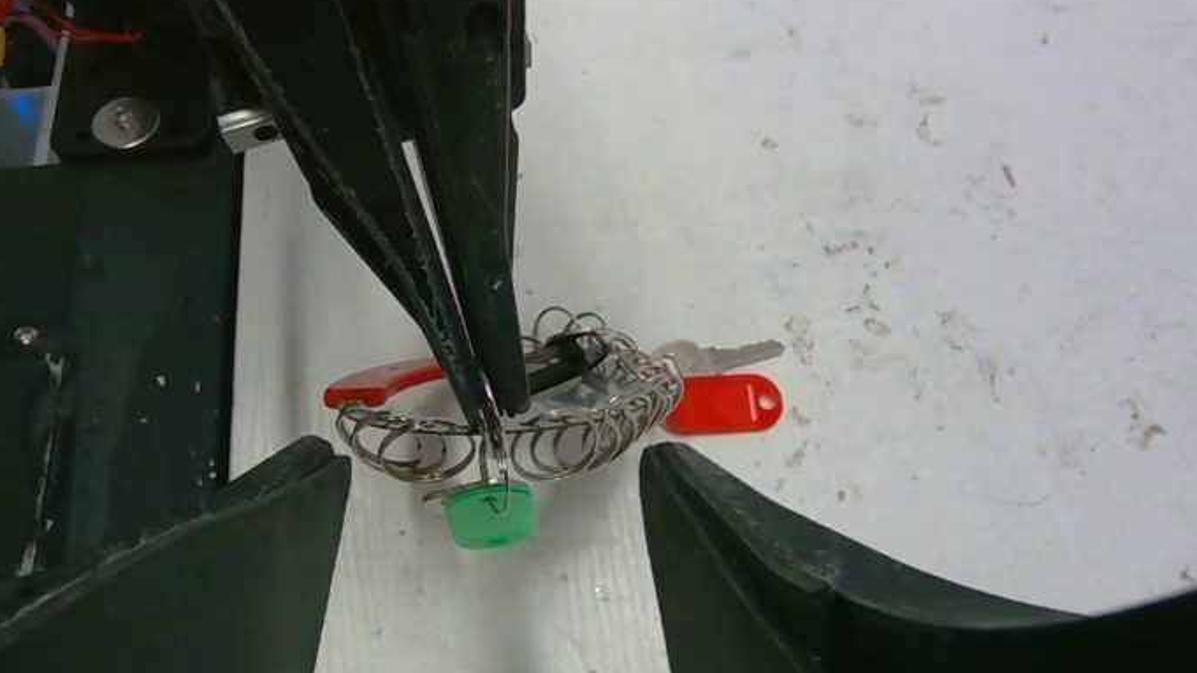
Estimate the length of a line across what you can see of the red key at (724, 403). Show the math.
Actual span ~ 2.2 cm
Edge pixels: (724, 375), (724, 433)
Apparent span = 433 - 375 = 58 px
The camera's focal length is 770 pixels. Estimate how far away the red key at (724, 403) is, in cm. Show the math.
Distance = focal length * actual span / apparent span = 770 * 2.2 / 58 = 29.2 cm
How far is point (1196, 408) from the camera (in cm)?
29.8
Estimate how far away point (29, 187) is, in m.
0.33
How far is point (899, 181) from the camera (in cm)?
34.3
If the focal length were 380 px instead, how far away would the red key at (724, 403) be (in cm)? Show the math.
Distance = focal length * actual span / apparent span = 380 * 2.2 / 58 = 14.4 cm
